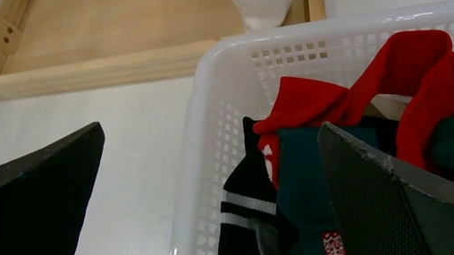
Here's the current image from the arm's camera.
Which direction, right or left, would a robot push the red sock at [413, 64] to get it to the white perforated plastic basket at [237, 80]?
left

Would a 3 inches advance of the gripper push its fingertips past the spot where they're even with the red sock at [413, 64]?
no

Would the fingertips undershoot the level of the white perforated plastic basket at [237, 80] were the gripper moved 3.9 inches forward along its axis?
yes

